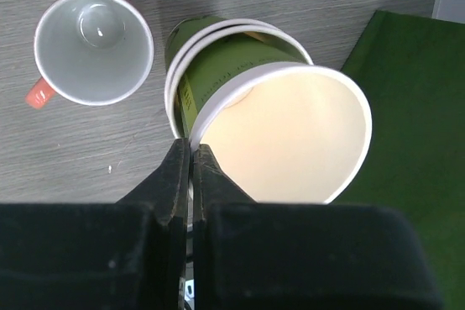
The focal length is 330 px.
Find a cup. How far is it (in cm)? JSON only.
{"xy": [92, 38], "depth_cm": 26.8}
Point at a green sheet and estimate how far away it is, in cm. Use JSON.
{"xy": [406, 61], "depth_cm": 26.7}
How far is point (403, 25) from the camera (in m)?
0.281
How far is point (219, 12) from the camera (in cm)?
28.8
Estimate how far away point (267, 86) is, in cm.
19.1
